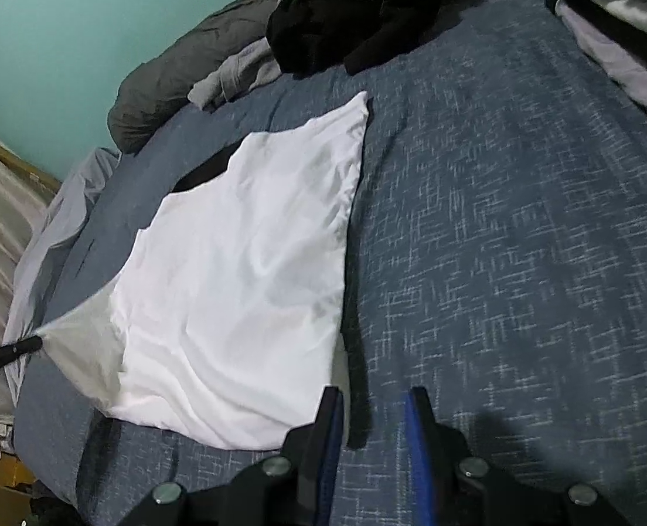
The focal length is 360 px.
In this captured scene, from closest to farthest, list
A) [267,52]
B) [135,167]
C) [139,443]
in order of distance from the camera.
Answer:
1. [139,443]
2. [267,52]
3. [135,167]

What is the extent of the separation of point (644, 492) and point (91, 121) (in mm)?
2033

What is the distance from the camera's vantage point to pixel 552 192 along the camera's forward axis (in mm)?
178

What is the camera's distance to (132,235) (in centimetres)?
65.7

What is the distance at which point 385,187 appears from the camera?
0.276m

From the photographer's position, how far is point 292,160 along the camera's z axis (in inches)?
14.48

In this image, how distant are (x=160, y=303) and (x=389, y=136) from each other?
302 millimetres

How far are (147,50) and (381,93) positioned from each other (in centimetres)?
132.0

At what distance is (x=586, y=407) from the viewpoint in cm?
10.7

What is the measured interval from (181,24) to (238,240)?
126.5 cm

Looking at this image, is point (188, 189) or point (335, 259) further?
point (188, 189)

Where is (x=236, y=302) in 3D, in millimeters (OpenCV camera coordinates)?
(-68, 29, 273)

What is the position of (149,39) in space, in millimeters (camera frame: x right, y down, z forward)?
(-733, -912, 1122)

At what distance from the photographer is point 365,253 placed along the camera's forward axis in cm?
24.8

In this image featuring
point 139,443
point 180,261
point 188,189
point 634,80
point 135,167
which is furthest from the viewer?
point 135,167

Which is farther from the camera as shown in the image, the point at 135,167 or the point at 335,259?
the point at 135,167

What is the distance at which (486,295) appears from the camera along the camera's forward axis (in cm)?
17.0

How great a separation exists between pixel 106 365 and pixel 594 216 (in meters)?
0.496

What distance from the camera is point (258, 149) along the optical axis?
0.406m

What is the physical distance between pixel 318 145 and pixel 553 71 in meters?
0.242

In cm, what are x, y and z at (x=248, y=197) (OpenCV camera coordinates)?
(-8.0, -7.0, 37.1)

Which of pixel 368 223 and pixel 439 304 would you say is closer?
pixel 439 304

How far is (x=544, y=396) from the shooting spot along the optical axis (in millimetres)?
122
